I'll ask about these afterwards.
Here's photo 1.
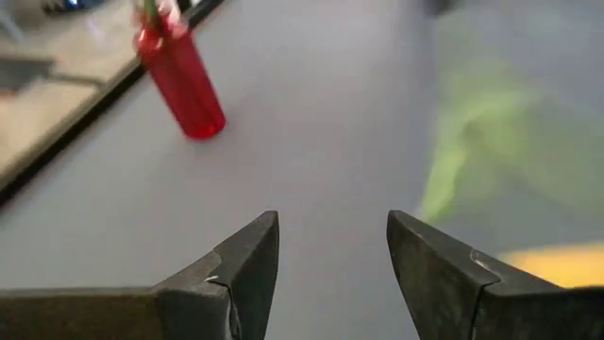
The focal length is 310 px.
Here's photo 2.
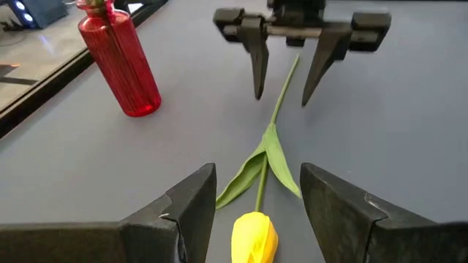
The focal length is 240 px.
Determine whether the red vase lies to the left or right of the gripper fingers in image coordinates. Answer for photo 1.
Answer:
Left.
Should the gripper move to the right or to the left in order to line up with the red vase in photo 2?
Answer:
Left.
